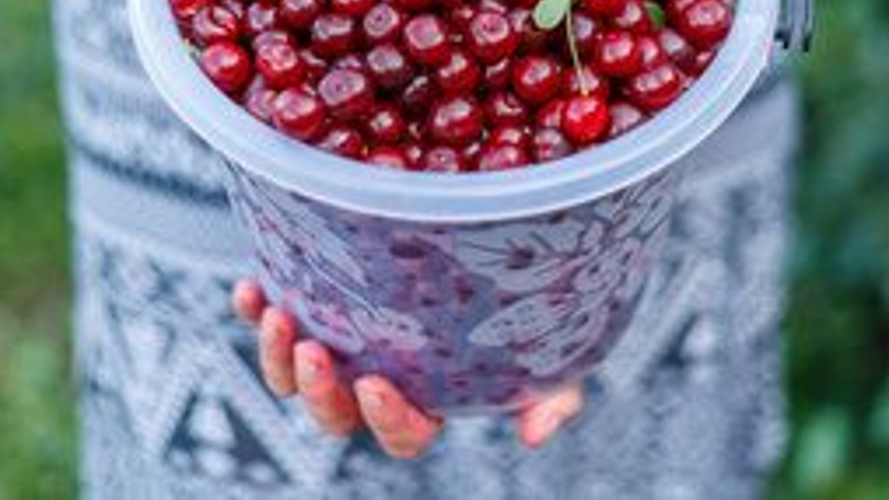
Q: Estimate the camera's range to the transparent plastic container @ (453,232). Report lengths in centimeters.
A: About 71.3 centimeters.
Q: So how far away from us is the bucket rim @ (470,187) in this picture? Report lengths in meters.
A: About 0.690 meters.
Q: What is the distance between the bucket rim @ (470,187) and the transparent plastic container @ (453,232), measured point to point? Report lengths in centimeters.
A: About 2.9 centimeters.
